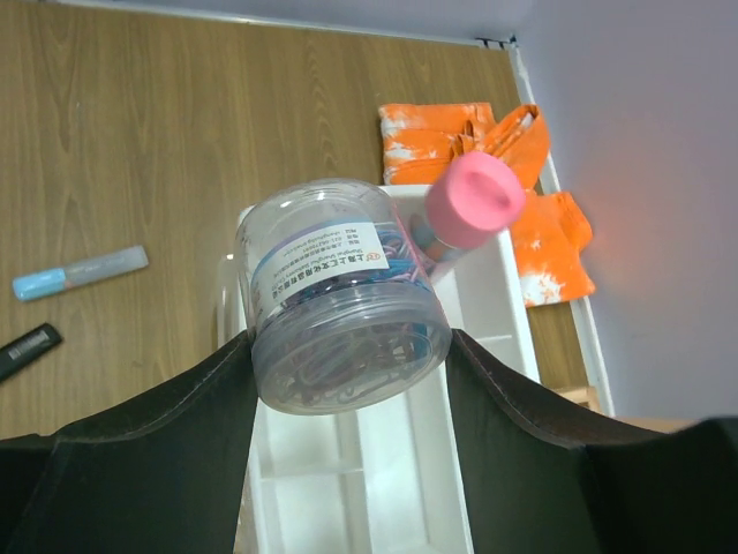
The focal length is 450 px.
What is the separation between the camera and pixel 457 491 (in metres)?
0.254

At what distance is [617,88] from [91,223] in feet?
2.114

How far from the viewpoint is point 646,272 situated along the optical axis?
0.556 meters

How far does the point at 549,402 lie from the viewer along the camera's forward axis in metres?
0.086

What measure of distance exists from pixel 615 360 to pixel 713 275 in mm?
175

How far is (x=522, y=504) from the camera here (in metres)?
0.074

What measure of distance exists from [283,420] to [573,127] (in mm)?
589

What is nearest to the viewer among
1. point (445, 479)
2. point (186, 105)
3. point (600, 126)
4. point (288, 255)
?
point (288, 255)

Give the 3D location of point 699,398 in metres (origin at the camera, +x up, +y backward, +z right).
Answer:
(-0.134, -0.504, 0.369)

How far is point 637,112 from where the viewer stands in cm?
55.1

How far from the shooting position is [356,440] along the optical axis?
25.8 centimetres

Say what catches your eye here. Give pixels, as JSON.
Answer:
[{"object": "clear round jar", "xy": [340, 294]}]

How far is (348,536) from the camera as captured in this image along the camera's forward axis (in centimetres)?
26.8

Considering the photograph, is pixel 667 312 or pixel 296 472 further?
pixel 667 312

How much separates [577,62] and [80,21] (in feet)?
2.093

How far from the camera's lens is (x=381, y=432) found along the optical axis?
297 millimetres

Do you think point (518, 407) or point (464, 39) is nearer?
point (518, 407)

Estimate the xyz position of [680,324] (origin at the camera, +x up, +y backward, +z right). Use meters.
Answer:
(-0.053, -0.518, 0.358)
